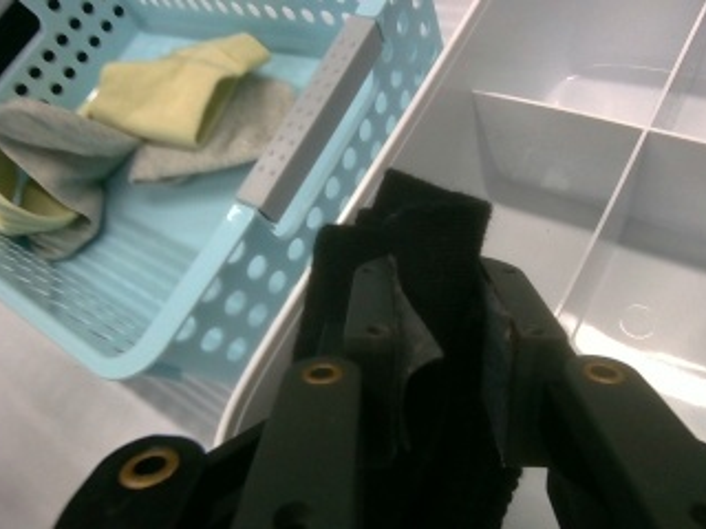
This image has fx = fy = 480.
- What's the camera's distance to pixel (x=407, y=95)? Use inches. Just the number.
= 8.9
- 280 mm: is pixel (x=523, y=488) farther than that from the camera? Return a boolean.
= False
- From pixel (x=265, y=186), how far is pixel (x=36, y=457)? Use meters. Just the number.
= 0.208
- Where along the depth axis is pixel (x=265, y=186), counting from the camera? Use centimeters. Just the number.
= 15.2
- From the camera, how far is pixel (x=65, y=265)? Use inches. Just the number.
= 11.8
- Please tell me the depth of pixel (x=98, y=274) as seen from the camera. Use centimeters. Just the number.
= 28.6
